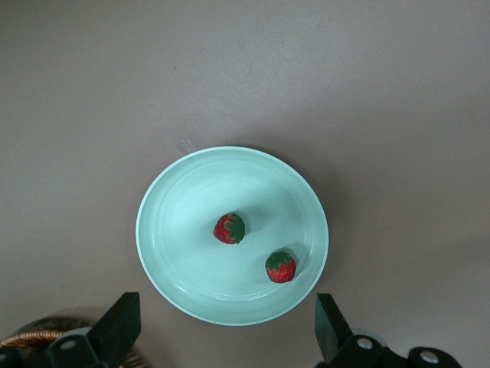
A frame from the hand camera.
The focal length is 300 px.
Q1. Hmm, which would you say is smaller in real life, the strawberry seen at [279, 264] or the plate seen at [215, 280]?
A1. the strawberry

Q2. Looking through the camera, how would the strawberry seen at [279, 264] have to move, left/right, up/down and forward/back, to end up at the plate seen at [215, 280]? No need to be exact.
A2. 0.07 m left / 0.03 m down / 0.03 m forward

